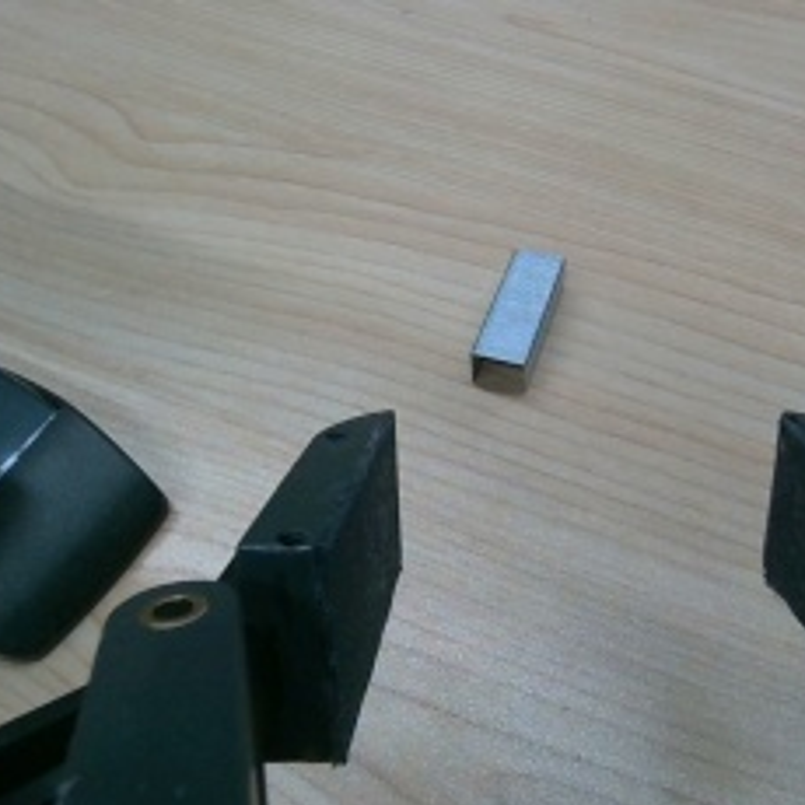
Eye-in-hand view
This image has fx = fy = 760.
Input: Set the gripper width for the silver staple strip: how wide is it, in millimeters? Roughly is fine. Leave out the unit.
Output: 13
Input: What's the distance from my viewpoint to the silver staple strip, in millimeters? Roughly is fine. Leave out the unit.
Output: 167
